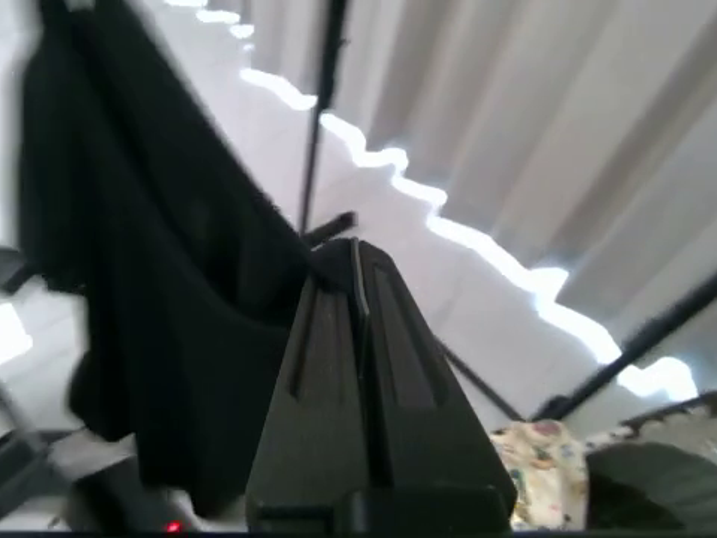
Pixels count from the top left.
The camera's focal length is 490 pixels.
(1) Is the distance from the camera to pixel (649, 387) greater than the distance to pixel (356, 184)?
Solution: No.
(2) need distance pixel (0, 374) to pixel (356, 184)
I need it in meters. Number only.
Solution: 1.1
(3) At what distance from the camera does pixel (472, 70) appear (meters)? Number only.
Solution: 1.3
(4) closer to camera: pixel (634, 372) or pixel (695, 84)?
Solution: pixel (695, 84)
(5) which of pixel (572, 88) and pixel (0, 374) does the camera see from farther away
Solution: pixel (572, 88)
